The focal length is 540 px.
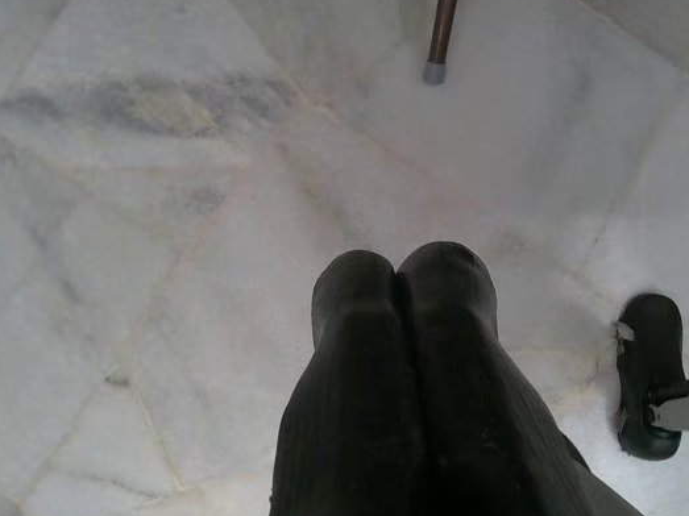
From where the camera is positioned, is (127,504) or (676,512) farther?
(127,504)

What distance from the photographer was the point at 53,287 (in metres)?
0.65

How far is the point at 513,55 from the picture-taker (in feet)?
1.92

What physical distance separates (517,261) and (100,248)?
482mm

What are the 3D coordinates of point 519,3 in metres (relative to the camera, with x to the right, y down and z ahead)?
(0.194, -0.282, 0.585)

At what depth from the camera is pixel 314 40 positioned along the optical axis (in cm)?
61.8

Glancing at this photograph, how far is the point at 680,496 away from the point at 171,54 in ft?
2.45

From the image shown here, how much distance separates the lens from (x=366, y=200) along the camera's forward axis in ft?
1.98

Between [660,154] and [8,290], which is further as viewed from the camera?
[8,290]

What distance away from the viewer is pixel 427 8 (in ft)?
1.96

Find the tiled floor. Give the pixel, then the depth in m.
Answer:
(129, 206), 0.639 m

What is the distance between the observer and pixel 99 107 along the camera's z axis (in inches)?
25.05

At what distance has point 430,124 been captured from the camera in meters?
0.59

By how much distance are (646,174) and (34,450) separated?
0.77 meters

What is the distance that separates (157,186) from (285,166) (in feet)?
0.51

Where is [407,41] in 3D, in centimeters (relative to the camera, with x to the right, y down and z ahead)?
(7.1, -24.3, 59.9)

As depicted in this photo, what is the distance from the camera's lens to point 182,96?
0.63 metres
